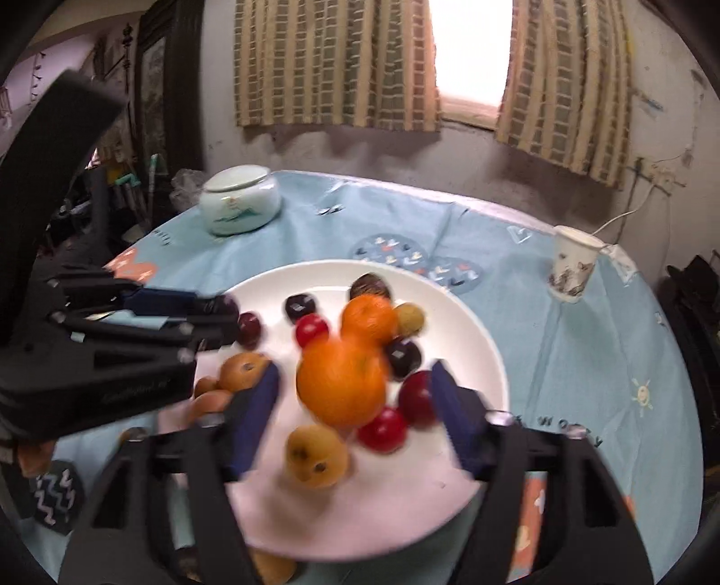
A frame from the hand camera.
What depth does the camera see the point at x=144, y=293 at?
Close to 12.6 cm.
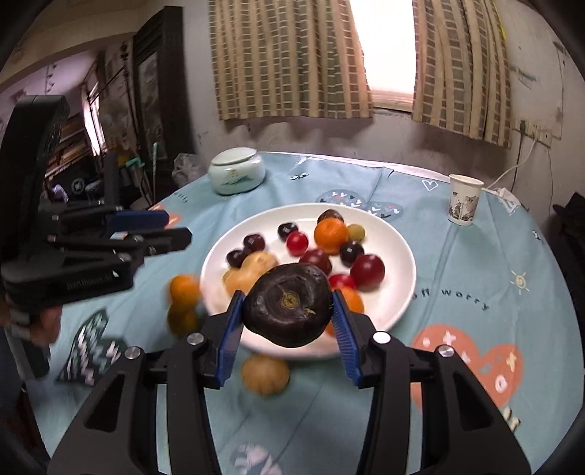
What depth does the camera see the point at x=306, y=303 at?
Close to 10.6 cm.
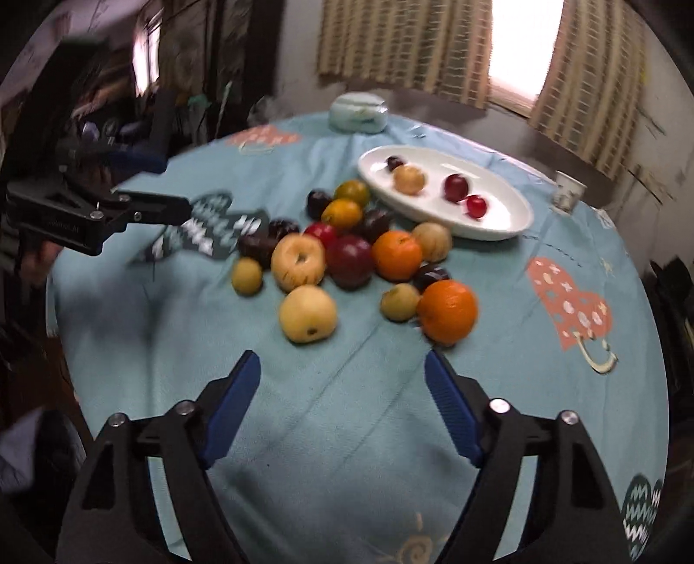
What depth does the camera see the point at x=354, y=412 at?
Close to 14.8 cm.
